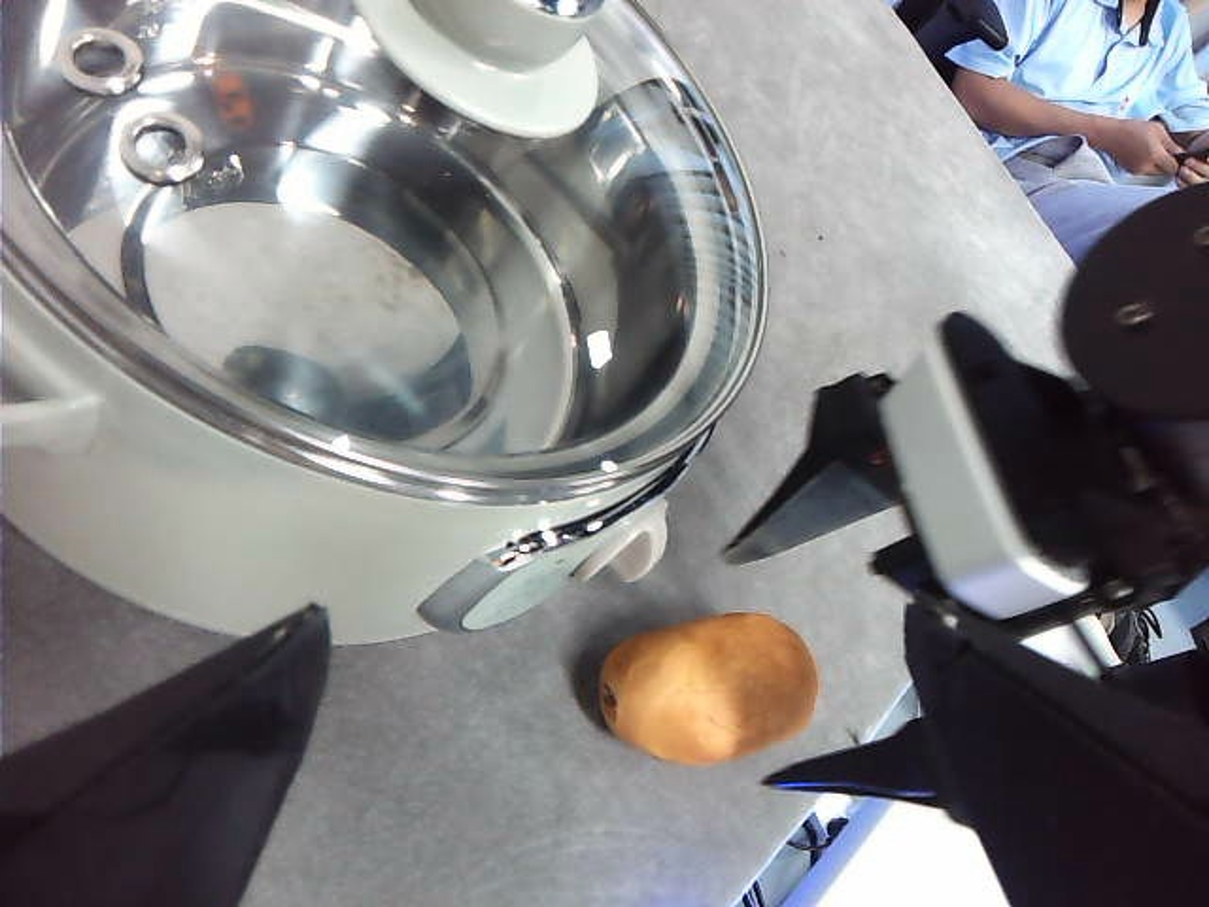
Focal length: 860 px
If the camera panned left, would the lid at (418,301)'s distance from the centre of the view grow? -> No.
After rotating the image 360 degrees, does the lid at (418,301) appear to the left of the potato at (703,690)? -> Yes.
With y measured downward from the top of the image, whose center has the lower y number, the potato at (703,690) or the lid at (418,301)? -> The lid.
